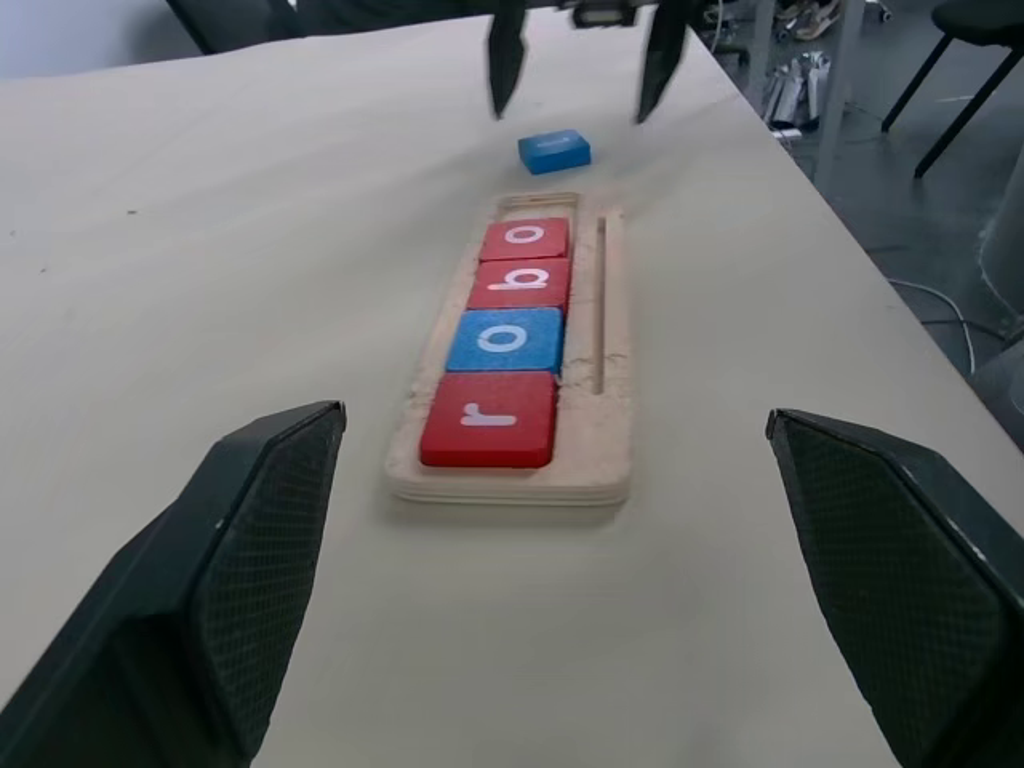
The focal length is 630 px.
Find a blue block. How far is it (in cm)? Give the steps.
Position in the image: (496, 340)
Opposite edges: (455, 339), (562, 340)
Apparent size = sqrt((562 - 455)^2 + (340 - 339)^2) = 107 px
Actual size: about 3.1 cm
Depth = focal length * actual size / apparent size = 630 * 3.1 / 107 = 18.3 cm
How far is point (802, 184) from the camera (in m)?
0.265
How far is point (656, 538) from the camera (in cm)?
13.7
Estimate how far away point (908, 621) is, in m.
0.068
